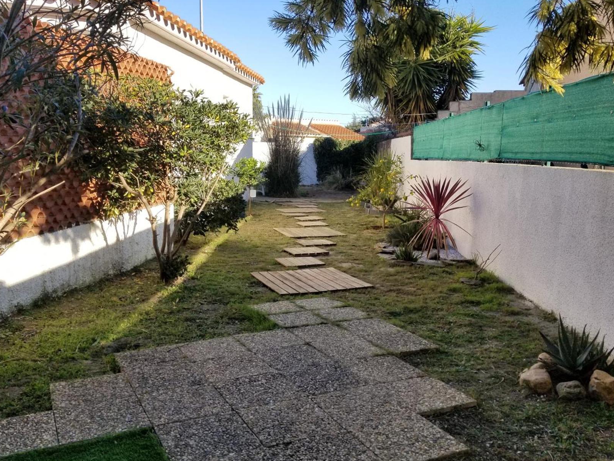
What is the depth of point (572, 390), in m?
3.006
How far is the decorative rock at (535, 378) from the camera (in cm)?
310.4
